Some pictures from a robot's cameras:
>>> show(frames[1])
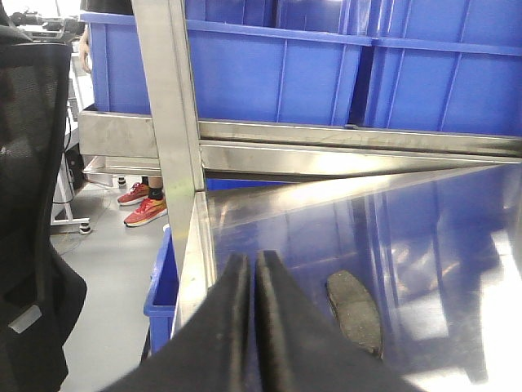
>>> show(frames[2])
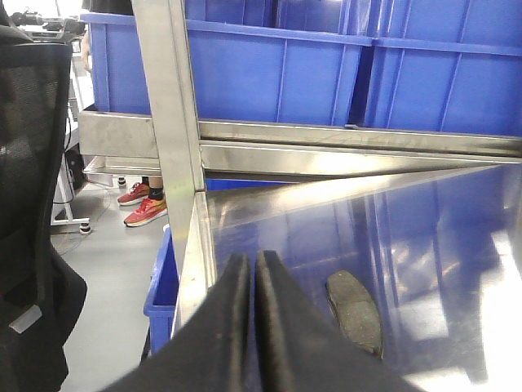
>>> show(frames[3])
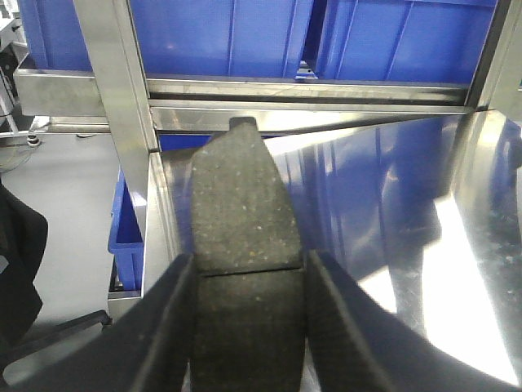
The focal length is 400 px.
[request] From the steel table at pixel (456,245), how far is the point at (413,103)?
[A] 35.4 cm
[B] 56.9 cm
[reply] [A]
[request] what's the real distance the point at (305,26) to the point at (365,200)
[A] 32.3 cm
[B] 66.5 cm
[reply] [A]
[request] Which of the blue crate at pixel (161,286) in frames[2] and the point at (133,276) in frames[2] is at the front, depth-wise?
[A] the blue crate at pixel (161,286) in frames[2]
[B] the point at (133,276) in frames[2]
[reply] [A]
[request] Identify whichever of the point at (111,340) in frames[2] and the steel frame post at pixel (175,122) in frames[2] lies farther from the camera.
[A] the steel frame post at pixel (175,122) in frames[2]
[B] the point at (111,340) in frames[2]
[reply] [B]
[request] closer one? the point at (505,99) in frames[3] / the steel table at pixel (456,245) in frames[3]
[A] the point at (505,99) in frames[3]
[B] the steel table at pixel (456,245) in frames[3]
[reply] [B]
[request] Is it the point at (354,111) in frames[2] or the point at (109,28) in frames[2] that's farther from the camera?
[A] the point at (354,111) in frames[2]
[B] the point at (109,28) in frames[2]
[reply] [A]
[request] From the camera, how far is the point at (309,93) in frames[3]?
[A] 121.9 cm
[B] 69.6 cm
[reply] [B]
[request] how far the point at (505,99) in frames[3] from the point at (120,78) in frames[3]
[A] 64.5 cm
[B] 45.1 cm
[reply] [A]
